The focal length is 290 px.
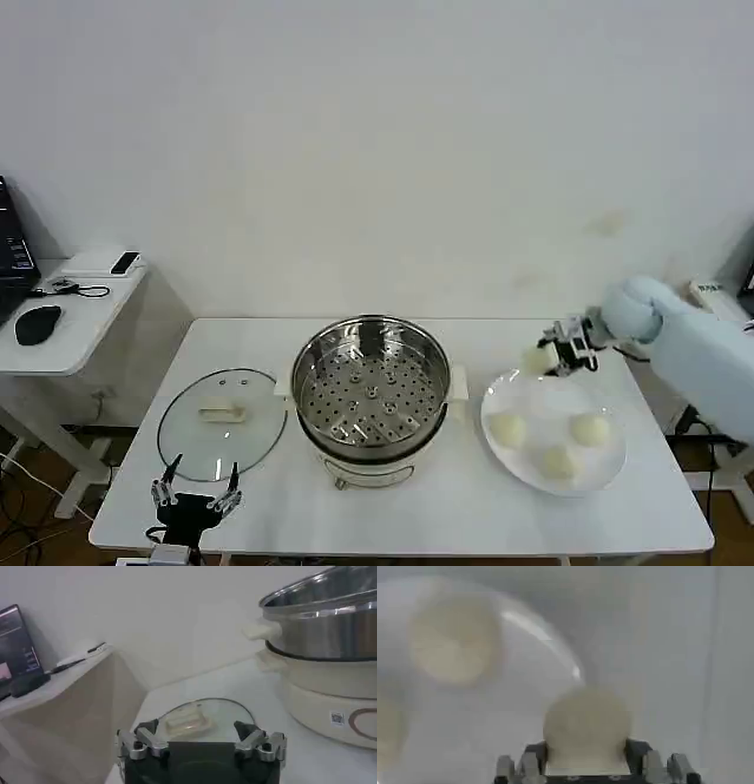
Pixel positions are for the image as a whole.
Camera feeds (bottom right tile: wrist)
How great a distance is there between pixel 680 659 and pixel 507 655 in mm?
218

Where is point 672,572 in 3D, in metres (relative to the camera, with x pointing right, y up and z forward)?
(0.137, 0.130, 0.366)

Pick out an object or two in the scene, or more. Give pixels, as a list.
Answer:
- held baozi (586, 728)

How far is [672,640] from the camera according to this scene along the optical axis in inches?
14.32

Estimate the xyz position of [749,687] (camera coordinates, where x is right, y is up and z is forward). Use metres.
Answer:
(0.248, -0.017, 0.379)

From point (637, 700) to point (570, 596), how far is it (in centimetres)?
14.3

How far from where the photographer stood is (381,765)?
257 millimetres

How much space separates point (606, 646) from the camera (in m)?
0.332

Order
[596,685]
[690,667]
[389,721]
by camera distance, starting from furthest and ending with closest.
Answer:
[690,667]
[596,685]
[389,721]

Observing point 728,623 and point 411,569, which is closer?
point 411,569

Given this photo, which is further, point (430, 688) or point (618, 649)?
point (618, 649)

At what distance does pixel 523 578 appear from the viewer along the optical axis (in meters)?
0.302

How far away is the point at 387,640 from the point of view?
0.847 ft

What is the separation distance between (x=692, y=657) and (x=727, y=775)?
172mm

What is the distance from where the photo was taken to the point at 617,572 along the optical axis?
0.340m

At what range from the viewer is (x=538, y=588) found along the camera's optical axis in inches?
12.10

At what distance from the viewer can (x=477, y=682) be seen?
0.284m

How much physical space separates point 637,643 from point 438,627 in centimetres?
21.8
